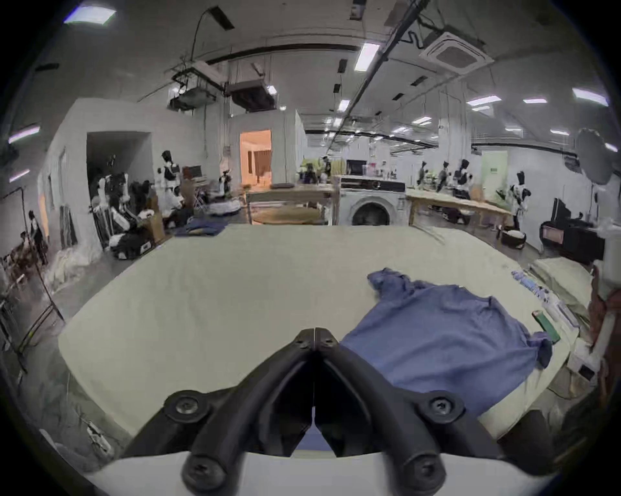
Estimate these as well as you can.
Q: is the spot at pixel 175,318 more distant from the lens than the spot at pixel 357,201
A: no
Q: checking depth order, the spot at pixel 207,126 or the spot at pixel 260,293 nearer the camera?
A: the spot at pixel 260,293
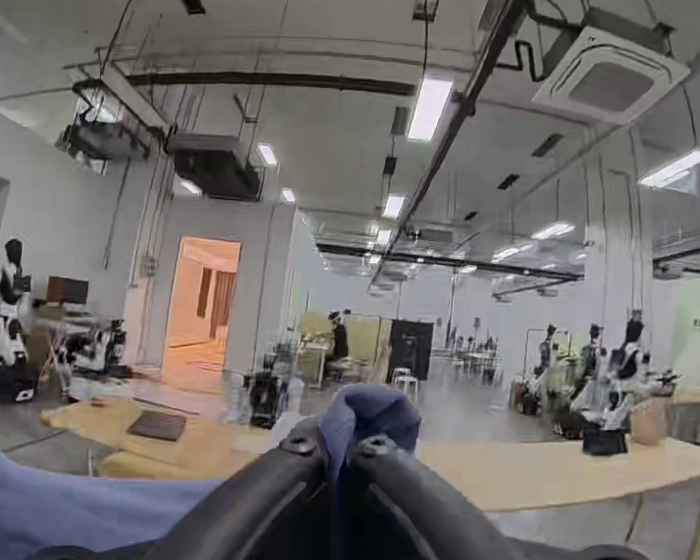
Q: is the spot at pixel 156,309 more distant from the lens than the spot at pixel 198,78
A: yes
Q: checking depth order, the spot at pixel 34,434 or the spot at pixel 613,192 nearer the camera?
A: the spot at pixel 34,434
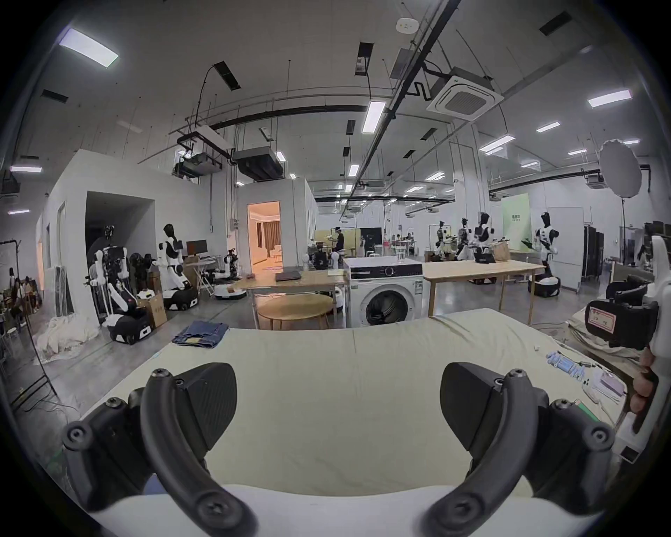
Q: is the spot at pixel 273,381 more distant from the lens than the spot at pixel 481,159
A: no
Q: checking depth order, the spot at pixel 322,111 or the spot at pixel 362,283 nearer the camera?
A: the spot at pixel 362,283
